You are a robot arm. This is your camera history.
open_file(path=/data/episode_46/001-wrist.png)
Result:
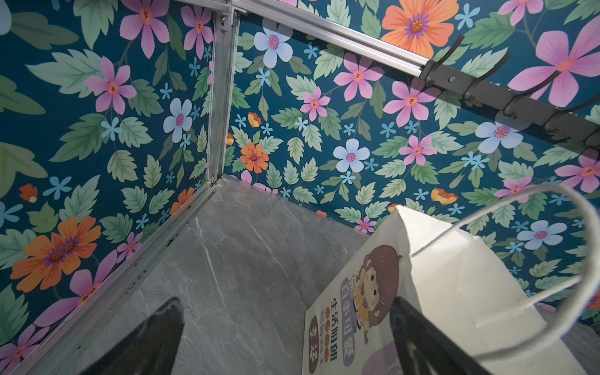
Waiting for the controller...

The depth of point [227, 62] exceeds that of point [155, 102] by 0.11 meters.
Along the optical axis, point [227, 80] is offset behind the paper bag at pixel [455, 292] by 0.26 meters.
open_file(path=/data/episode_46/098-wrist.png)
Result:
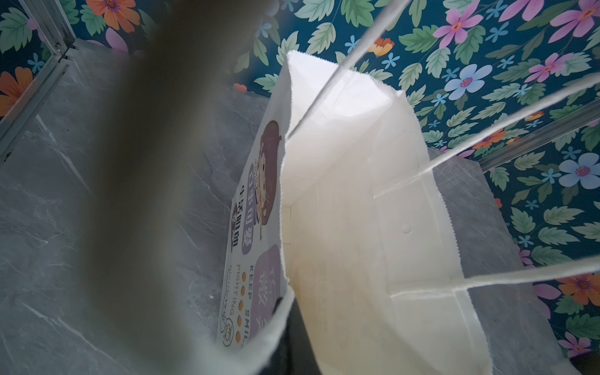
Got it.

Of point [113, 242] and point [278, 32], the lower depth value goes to point [113, 242].
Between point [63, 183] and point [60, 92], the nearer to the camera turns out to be point [63, 183].
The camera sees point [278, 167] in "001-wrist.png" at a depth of 0.60 meters.
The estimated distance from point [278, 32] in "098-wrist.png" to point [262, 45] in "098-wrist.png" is 0.04 meters.
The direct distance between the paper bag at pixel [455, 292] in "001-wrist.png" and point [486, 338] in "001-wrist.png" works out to 0.05 meters.
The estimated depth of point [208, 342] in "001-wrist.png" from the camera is 0.32 meters.
